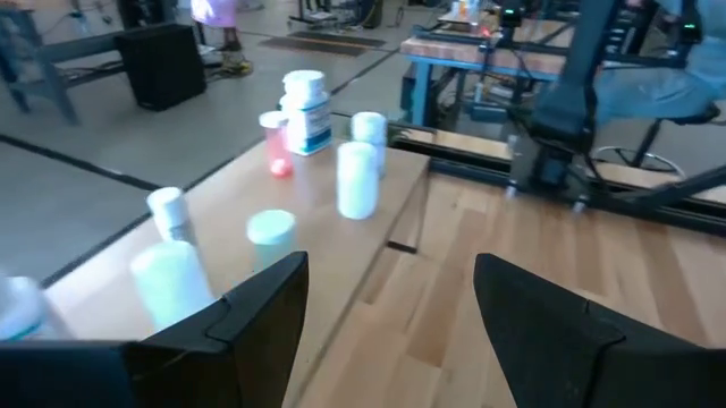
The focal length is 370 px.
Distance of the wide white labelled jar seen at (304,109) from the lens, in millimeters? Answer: 391 mm.
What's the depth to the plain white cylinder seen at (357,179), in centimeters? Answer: 30.5 cm.
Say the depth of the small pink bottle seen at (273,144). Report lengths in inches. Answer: 14.5 in.
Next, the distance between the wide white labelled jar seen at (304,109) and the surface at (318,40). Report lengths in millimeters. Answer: 5150 mm.
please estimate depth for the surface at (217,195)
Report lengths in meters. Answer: 0.353 m.
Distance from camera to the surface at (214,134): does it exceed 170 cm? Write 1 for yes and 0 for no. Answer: 1
